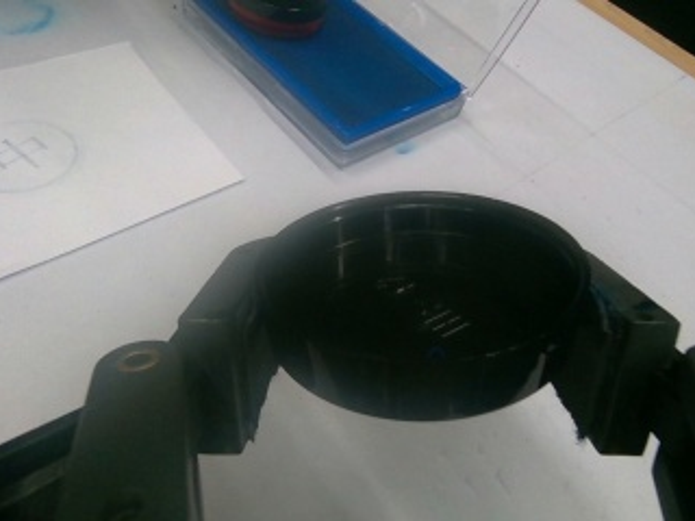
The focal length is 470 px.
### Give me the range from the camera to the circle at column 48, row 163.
Roughly 18.5 centimeters

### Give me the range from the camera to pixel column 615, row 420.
Roughly 7.6 centimeters

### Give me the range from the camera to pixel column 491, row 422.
Roughly 15.7 centimeters

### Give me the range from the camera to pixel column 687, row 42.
Roughly 139.2 centimeters

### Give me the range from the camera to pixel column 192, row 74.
Roughly 23.3 centimeters

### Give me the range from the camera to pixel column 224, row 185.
Roughly 19.6 centimeters

